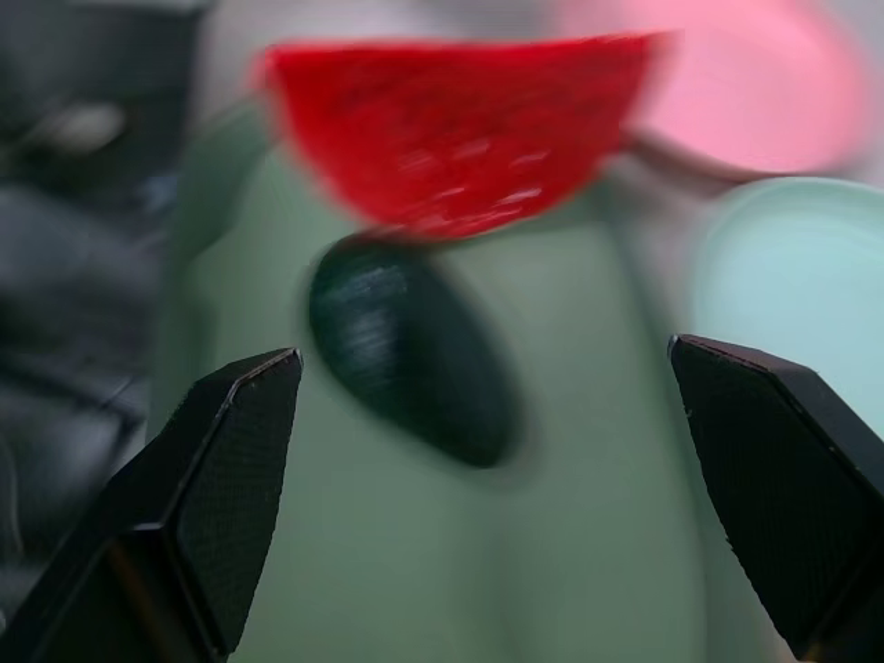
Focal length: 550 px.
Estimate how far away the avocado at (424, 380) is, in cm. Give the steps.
Physical size ≈ 9.0 cm
Opposite edges: (338, 242), (479, 467)
Size in the image = √((479 − 338)² + (467 − 242)²) = 266 px
Distance = focal length × physical size ÷ size in the image = 550 × 9.0 ÷ 266 = 18.6 cm
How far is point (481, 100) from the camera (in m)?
0.196
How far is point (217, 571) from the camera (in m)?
0.063
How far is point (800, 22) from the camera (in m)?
0.327
